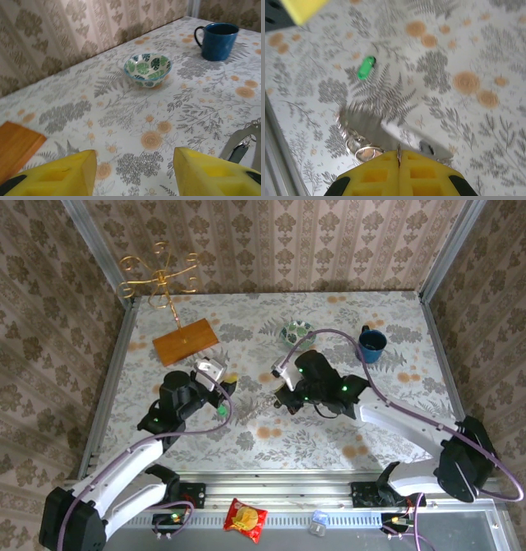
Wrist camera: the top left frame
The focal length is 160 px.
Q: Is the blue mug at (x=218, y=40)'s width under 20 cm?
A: yes
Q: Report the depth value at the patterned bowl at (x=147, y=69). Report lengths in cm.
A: Its depth is about 46.1 cm.
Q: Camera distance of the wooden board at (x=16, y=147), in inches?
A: Approximately 12.5 in.
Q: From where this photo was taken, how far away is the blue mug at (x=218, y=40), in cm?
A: Roughly 43.2 cm.
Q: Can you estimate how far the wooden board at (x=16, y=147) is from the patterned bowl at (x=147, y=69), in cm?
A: Best guess: 36.3 cm.
